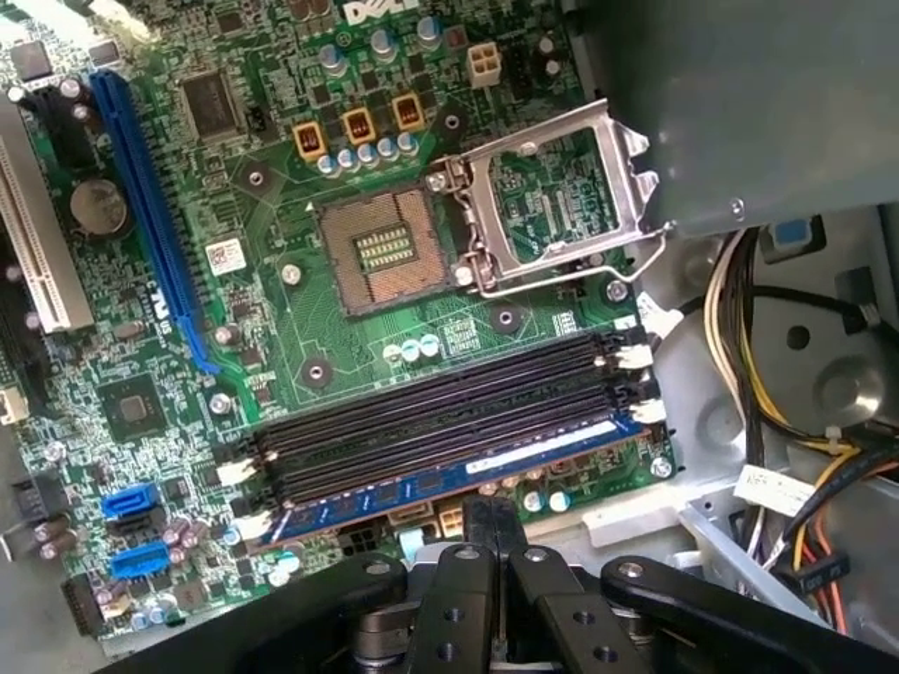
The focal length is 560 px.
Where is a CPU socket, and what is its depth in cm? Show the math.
Pixel: (381, 253)
Endpoints: (369, 193), (401, 302)
Size in the image = sqrt((401 - 369)^2 + (302 - 193)^2) = 114 px
True size: about 4.2 cm
Distance = focal length * true size / size in the image = 560 * 4.2 / 114 = 20.6 cm
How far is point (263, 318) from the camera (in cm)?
21.0
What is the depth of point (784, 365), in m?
0.227
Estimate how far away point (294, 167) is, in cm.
20.5
